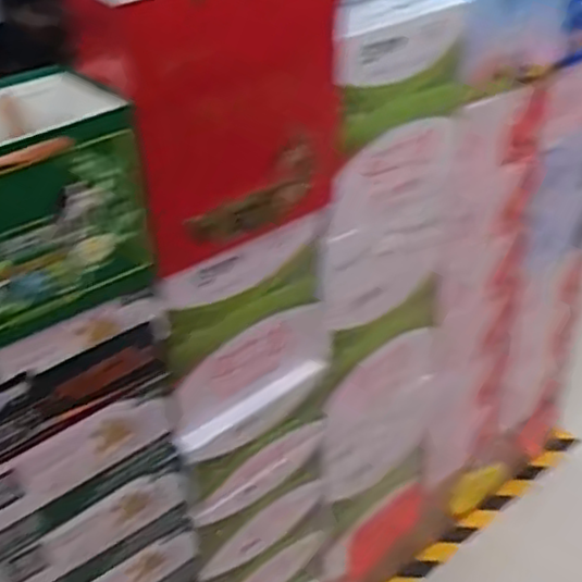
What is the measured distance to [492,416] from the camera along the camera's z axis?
5.642 ft

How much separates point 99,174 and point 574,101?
37.90 inches

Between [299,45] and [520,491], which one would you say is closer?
[299,45]

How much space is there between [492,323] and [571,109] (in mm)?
426

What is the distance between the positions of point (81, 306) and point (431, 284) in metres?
0.662

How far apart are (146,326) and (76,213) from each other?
0.610ft

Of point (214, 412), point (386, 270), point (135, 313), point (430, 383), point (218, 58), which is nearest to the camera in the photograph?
point (218, 58)

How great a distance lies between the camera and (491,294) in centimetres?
147.2

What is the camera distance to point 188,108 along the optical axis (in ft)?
2.650

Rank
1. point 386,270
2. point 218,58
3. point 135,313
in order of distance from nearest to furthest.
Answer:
point 218,58 < point 135,313 < point 386,270

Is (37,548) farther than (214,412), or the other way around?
(214,412)

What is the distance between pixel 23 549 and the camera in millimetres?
902

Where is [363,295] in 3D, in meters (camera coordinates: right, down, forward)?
(0.109, 0.006, 1.172)

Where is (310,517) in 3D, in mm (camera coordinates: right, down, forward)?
(33, 391, 1341)

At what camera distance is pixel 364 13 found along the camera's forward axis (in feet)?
3.401

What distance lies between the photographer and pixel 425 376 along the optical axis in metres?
1.410

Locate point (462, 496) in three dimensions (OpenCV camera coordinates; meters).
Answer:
(0.377, 0.453, 1.736)

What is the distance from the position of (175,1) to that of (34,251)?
0.293 meters

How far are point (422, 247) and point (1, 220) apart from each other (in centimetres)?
70.7

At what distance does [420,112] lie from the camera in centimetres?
112.5

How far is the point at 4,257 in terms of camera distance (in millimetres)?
729

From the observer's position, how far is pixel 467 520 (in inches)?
71.99

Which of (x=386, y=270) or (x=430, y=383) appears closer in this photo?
(x=386, y=270)
